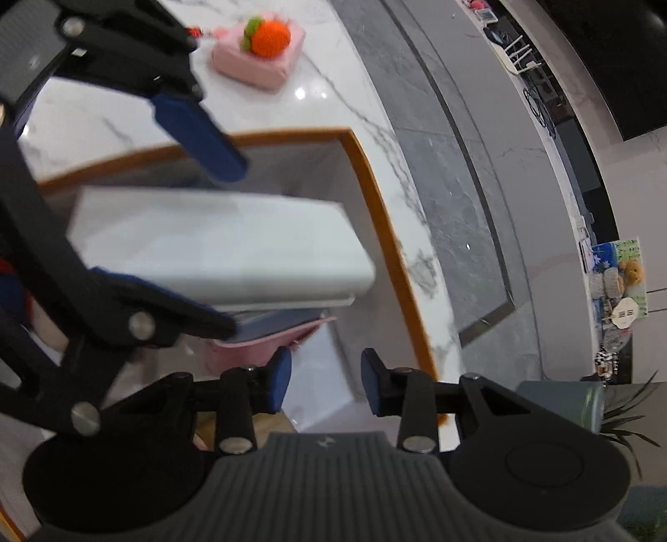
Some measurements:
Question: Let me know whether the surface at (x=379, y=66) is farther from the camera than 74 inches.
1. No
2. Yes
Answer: 1

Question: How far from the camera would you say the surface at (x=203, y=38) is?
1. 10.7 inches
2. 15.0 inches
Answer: 1

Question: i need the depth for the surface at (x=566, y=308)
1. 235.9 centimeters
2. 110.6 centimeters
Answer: 2

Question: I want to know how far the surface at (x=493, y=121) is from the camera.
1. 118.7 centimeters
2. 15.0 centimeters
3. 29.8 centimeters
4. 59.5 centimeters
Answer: 1

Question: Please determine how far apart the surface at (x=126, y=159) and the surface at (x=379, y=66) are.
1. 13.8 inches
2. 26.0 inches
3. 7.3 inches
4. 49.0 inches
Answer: 4

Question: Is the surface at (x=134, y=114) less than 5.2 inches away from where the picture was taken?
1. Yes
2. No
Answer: 2

